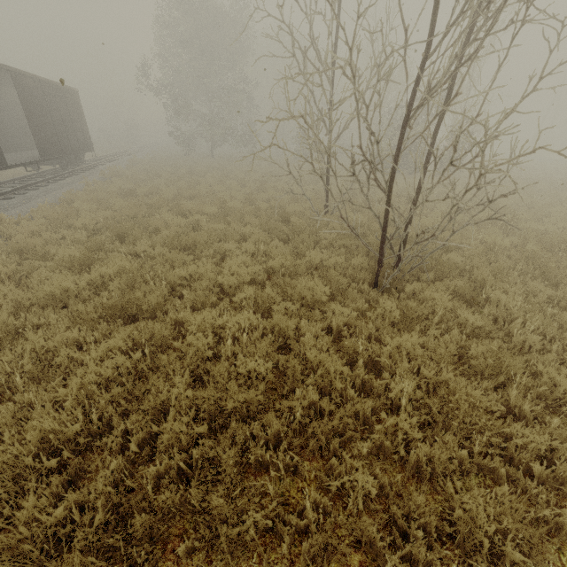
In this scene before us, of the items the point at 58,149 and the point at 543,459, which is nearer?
the point at 543,459

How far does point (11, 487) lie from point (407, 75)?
7.30 meters

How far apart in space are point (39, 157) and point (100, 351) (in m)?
15.8

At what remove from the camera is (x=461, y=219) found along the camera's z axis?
10.1m

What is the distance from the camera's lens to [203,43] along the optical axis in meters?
24.5

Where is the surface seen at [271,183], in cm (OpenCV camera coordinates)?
(-69, -575, 1636)

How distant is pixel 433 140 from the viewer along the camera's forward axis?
5727 mm

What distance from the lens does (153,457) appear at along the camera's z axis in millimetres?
2922

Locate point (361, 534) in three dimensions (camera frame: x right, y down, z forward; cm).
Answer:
(69, 221, 249)

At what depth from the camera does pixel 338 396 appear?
3.71 metres

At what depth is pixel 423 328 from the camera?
4617 millimetres

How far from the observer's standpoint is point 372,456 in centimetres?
322

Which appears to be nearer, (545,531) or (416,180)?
(545,531)

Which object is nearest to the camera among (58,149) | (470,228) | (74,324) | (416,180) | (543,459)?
(543,459)

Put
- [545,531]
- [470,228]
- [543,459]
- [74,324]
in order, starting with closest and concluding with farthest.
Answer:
1. [545,531]
2. [543,459]
3. [74,324]
4. [470,228]

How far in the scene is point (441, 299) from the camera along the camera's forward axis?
5.29m

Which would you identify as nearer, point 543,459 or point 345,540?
point 345,540

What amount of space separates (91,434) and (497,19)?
720 centimetres

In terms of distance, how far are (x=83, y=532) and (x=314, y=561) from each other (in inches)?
74.8

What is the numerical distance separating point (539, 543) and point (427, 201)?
14.4ft

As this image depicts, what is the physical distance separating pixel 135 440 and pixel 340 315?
3346mm

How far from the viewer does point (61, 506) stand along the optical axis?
2227mm

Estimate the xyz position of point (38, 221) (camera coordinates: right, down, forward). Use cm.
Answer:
(-815, -208, 943)
